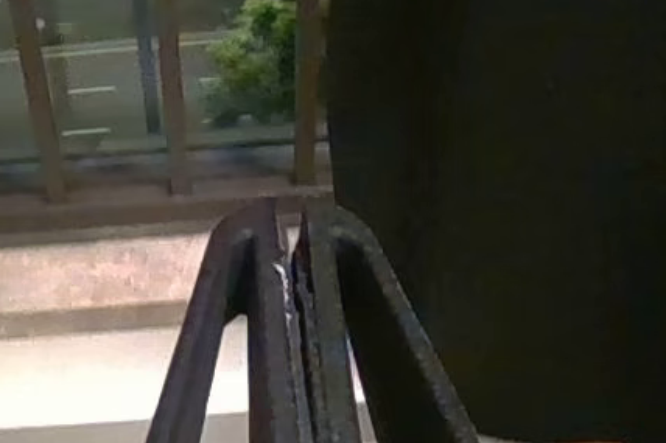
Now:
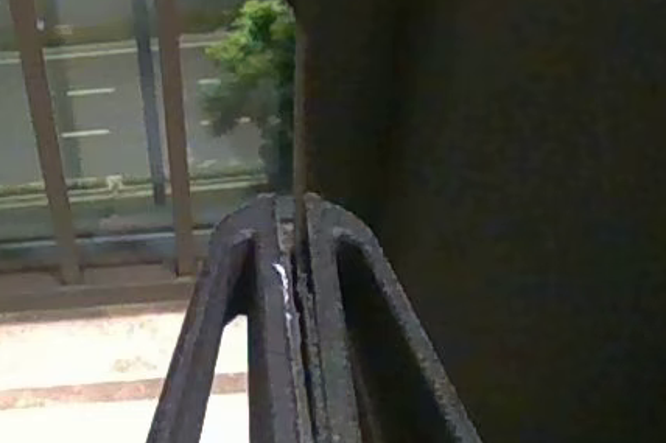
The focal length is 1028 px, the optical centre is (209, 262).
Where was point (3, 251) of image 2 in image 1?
out of view
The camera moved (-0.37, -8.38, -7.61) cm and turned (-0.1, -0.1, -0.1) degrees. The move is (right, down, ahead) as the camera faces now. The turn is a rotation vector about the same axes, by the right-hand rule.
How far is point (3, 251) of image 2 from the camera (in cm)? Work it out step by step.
Same point in image 1: out of view, so can't triangulate
Depth by eye ~ 111.6 cm
